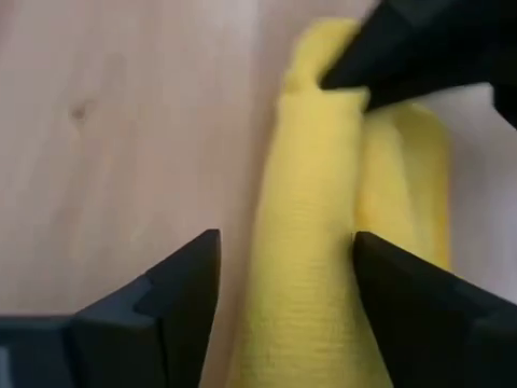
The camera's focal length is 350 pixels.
> How far the fingers are from the roll @ [317, 259]? Report lengths in cm. Tell me briefly.
0.8 cm in a straight line.
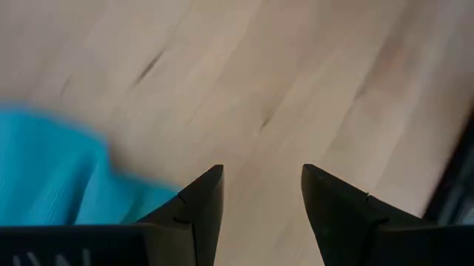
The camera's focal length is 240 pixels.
> How far the fingers are from the dark strip @ [461, 184]? Report lengths in cm. Tell me briefly.
18.5 cm in a straight line.
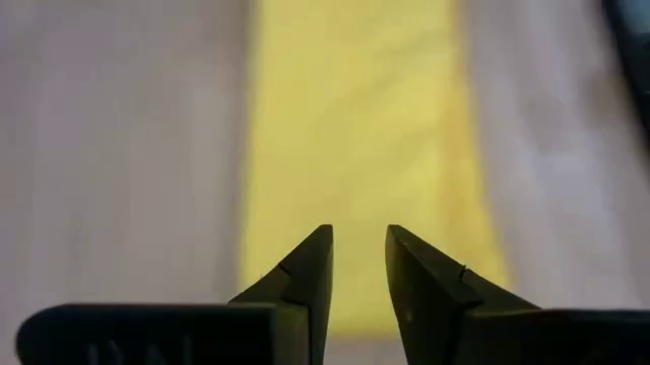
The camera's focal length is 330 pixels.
> How far the fingers are from the yellow strip @ [349, 142]? Report lengths in cm. Tell me briefly.
11.9 cm in a straight line.
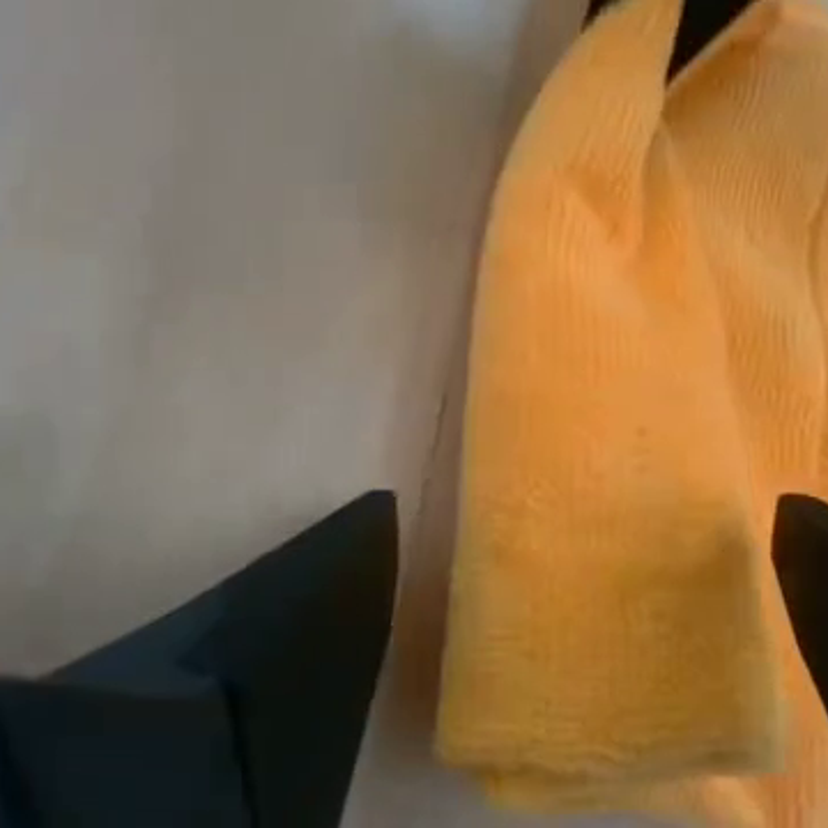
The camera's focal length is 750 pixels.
> How far the fingers are from the roll @ [675, 438]? Report lengths in cm. Tell me briefly.
2.6 cm in a straight line.
